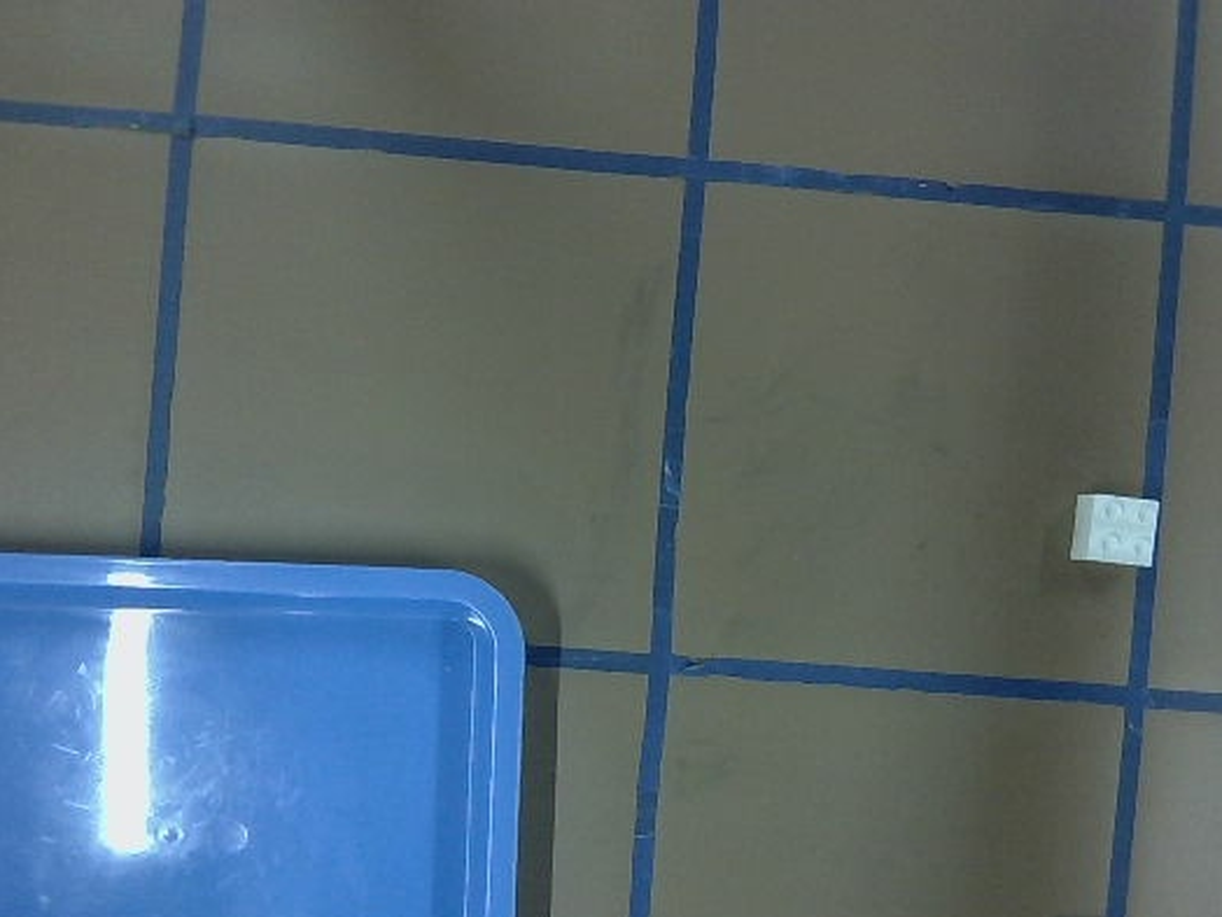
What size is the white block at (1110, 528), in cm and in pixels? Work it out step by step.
Real span ≈ 3.7 cm
Edges: (1076, 525), (1155, 534)
Span in pixels = √((1155 - 1076)² + (534 - 525)²) = 80 px
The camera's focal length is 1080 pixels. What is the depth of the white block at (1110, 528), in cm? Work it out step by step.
Distance = focal length × real span / span in pixels = 1080 × 3.7 / 80 = 50.0 cm
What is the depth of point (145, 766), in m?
0.513
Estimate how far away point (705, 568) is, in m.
0.525
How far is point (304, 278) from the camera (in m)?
0.512
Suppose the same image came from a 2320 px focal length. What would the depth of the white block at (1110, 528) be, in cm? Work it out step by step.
Distance = focal length × real span / span in pixels = 2320 × 3.7 / 80 = 107.3 cm
